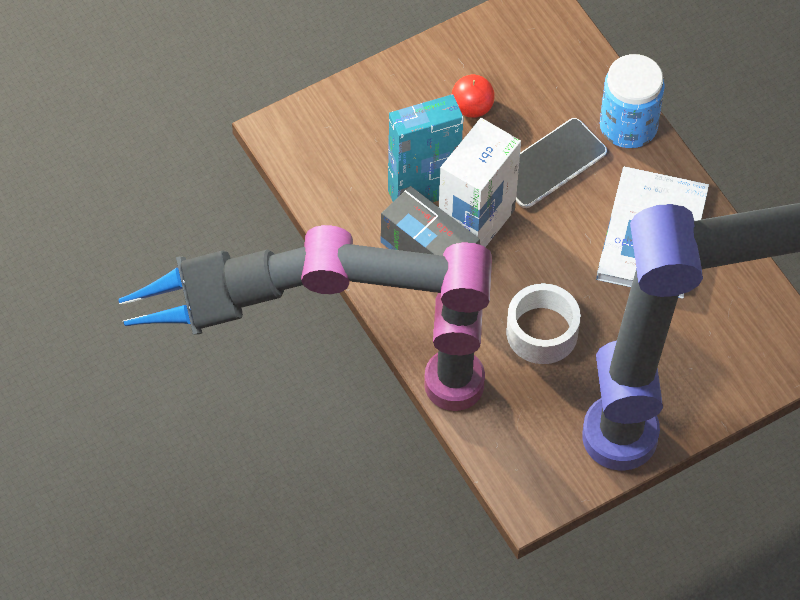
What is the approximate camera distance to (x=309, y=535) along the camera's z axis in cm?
450.3

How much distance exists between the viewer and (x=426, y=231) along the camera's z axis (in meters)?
3.928

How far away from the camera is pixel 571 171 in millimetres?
4059

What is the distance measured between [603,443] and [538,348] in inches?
6.24

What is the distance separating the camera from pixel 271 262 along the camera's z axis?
3.709m

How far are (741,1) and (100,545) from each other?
145.1cm

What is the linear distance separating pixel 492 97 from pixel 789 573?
0.923 m

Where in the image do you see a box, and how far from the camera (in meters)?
(422,145), 3.906 meters

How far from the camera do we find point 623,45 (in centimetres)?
496.3

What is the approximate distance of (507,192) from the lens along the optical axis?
155.87 inches

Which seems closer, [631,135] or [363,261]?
[363,261]

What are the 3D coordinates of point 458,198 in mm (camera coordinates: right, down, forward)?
(77, -134, 3899)

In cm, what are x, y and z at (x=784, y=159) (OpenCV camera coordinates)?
(63.0, -23.0, 485.4)

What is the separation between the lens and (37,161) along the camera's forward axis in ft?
15.857

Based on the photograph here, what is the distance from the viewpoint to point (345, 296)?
3.979 meters

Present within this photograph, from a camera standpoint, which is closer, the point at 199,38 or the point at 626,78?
the point at 626,78

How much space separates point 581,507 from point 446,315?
32.0 centimetres

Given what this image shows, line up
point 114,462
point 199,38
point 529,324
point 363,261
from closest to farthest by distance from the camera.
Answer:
point 363,261
point 529,324
point 114,462
point 199,38
